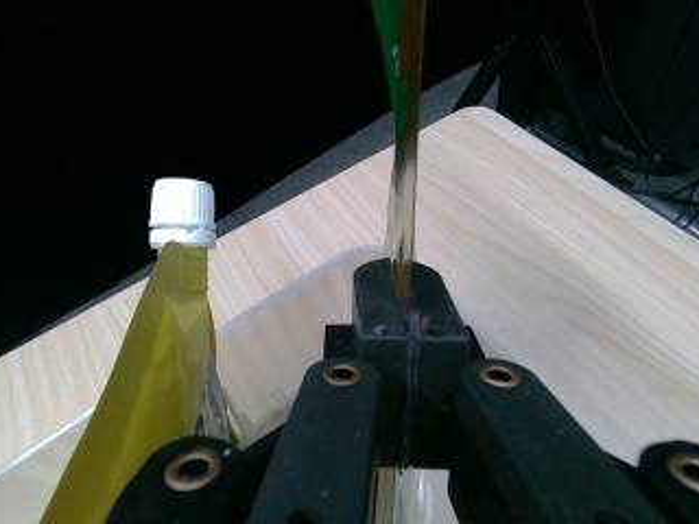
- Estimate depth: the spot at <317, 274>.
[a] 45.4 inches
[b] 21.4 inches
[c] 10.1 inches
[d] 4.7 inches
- c
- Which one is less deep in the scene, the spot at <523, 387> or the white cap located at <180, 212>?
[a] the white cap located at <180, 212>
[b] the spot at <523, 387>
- b
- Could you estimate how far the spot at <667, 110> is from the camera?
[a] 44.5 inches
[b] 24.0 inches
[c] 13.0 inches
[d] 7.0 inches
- a
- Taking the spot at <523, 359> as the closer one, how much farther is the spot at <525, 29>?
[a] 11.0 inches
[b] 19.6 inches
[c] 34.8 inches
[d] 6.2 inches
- c
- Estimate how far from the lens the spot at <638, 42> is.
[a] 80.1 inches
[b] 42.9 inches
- b
